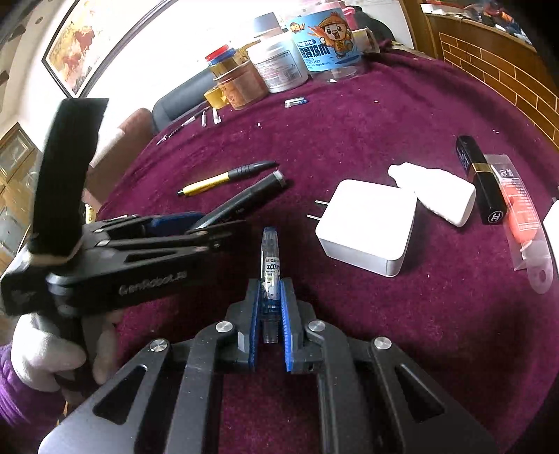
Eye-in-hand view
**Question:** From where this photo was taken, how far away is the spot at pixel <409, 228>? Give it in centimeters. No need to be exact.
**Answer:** About 9 cm.

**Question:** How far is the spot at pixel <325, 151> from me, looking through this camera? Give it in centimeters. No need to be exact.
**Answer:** Approximately 19 cm.

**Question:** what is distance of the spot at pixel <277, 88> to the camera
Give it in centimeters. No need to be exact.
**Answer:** The spot at pixel <277, 88> sits about 33 cm away.

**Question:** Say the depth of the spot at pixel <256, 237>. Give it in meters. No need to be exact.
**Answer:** Looks like 0.16 m.

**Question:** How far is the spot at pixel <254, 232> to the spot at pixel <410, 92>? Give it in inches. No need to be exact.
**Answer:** Close to 10 in.

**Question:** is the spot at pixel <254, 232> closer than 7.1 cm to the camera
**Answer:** no

